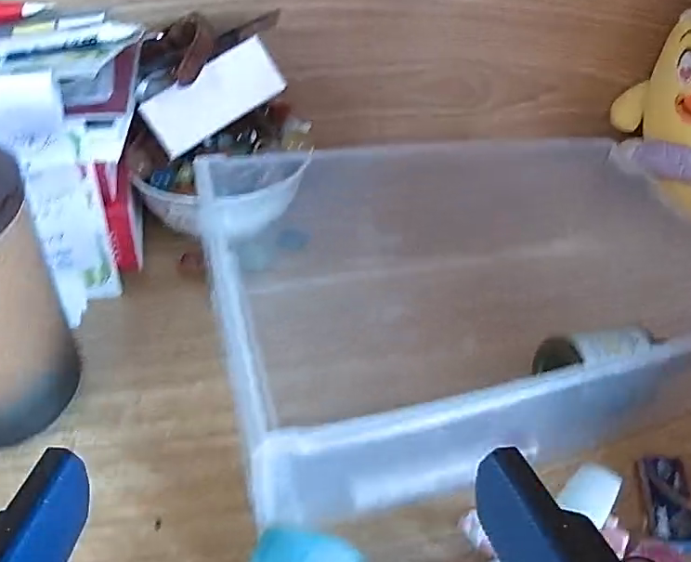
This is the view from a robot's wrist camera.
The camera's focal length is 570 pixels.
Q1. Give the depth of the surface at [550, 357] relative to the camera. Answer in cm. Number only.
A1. 25.4

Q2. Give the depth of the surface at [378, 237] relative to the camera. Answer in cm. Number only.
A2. 32.5

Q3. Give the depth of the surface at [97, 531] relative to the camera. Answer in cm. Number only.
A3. 19.8

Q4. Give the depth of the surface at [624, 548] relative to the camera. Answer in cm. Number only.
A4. 19.4

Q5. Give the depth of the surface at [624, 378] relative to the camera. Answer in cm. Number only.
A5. 19.7

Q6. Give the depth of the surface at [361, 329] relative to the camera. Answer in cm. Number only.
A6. 29.4

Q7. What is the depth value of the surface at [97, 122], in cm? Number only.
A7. 24.1

